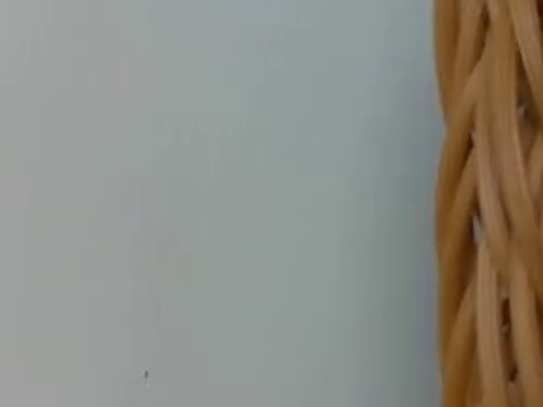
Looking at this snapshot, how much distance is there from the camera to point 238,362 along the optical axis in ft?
0.88

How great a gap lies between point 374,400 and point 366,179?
0.186ft

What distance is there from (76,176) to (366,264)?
3.26 inches

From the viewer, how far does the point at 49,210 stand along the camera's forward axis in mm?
246

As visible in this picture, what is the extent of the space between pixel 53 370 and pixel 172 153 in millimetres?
58

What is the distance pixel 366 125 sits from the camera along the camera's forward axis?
0.992 ft

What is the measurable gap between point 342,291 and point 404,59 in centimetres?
6.7

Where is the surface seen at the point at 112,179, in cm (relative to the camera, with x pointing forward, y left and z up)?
(25.6, 3.5, 0.5)

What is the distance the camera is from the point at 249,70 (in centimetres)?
28.3

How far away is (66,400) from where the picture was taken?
0.794 ft

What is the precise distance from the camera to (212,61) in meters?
0.28

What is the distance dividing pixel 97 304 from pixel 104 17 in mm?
64

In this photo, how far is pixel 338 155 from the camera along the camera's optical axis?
295 millimetres

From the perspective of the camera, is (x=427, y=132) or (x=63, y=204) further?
(x=427, y=132)

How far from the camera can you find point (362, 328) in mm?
292

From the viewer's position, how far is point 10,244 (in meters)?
0.24

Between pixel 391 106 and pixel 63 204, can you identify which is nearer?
pixel 63 204

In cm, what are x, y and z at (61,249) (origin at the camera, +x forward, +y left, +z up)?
(24.7, 4.5, -1.0)

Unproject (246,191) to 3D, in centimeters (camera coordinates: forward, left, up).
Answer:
(27.7, 0.6, 0.3)

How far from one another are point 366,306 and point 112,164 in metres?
0.08
